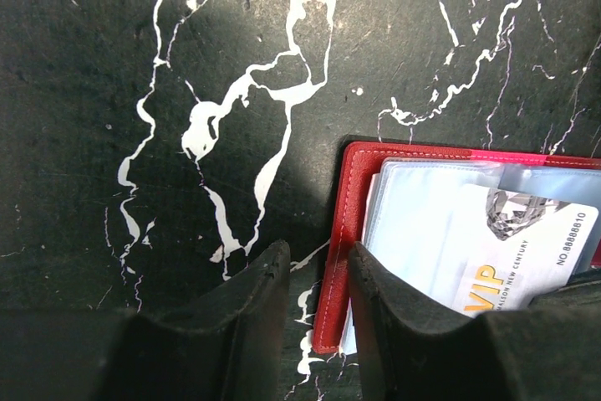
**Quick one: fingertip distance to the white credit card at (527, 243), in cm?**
9

